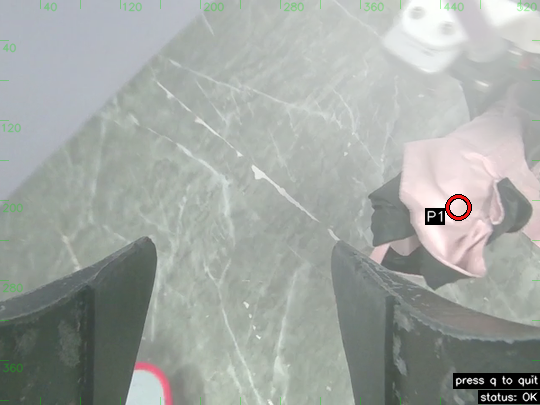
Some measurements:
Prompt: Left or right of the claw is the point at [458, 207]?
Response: Right

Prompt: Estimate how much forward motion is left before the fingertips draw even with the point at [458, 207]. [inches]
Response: About 2.7 inches

